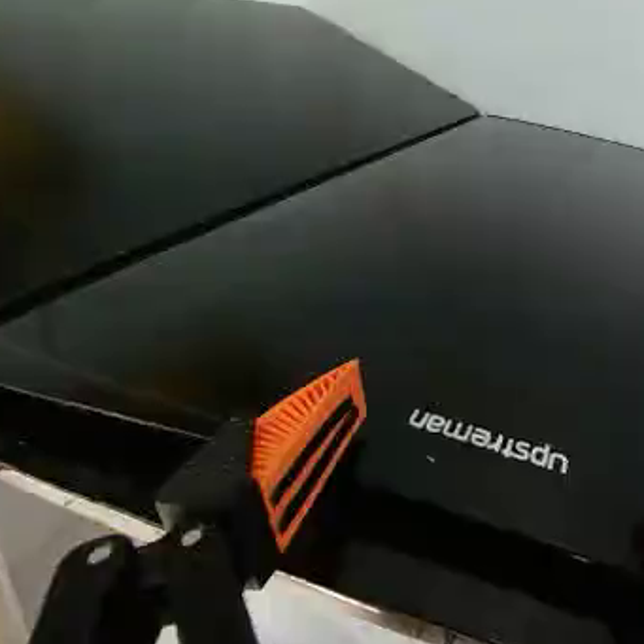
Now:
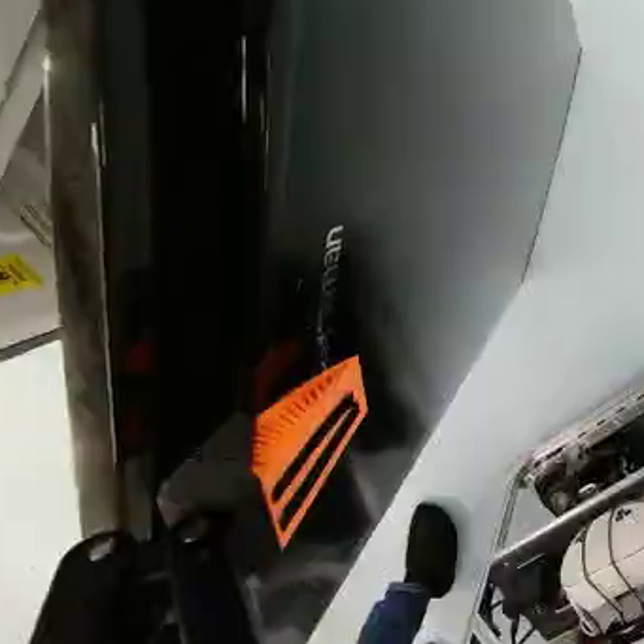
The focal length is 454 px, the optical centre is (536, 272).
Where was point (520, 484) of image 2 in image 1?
hidden
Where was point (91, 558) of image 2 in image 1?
on the gripper
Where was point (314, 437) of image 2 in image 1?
on the gripper
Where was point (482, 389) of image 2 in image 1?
hidden
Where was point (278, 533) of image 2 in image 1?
on the gripper
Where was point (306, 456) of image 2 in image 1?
on the gripper
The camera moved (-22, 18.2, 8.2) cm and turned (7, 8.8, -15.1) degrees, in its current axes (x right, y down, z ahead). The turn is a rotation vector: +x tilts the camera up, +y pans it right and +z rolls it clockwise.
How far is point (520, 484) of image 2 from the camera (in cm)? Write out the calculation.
Match in image 1: hidden, so can't triangulate
Depth by eye ≈ 95.9 cm
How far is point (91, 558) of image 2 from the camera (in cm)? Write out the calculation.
Match in image 1: it moves with the camera, so can't triangulate
Depth by eye ≈ 9.7 cm
